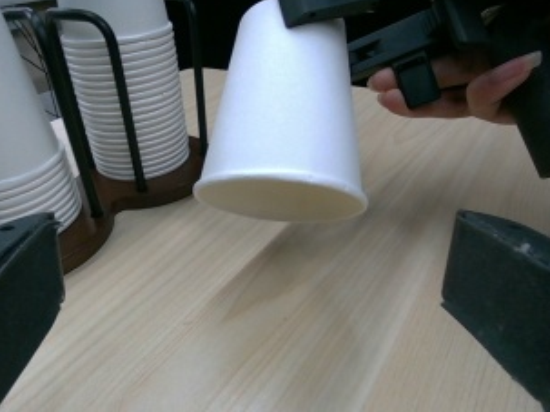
From where the picture was taken, the cup rack near x=113, y=196 is about 27.2 centimeters away.
The white paper cup near x=282, y=169 and the cup rack near x=113, y=196 are 15.8 centimeters apart.
In reality, the white paper cup near x=282, y=169 is 6.1 centimeters wide.
The white paper cup near x=282, y=169 has a depth from the camera of 14.8 centimeters.
Measured end to end, the white paper cup near x=282, y=169 is approximately 9.2 centimeters.
